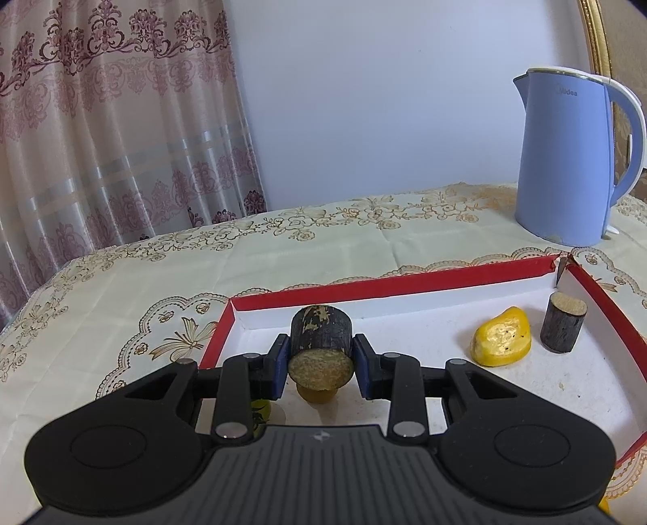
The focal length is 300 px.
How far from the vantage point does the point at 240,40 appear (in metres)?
0.906

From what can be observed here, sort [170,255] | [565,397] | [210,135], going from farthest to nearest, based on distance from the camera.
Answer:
[210,135] > [170,255] > [565,397]

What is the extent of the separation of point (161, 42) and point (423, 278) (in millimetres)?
1149

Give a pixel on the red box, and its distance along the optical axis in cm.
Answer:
(389, 282), 24.2 cm

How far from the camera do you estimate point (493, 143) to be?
2.835 feet

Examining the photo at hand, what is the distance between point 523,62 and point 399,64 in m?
0.423

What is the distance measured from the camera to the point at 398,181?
104.9 centimetres

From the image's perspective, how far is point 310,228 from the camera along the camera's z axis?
1.413 feet

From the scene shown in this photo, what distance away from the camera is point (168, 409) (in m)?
0.064

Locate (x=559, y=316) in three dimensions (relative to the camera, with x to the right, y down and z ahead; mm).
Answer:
(172, 34, 167)

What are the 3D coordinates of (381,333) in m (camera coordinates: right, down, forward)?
(0.047, 0.051, 0.231)

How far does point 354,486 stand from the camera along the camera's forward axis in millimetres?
45

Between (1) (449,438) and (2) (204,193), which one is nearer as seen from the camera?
(1) (449,438)

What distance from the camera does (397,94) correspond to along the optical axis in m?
0.877

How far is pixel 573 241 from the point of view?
292mm

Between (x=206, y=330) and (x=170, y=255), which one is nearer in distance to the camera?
(x=206, y=330)

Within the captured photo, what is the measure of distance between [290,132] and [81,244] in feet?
2.724

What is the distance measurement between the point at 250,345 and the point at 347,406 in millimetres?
100
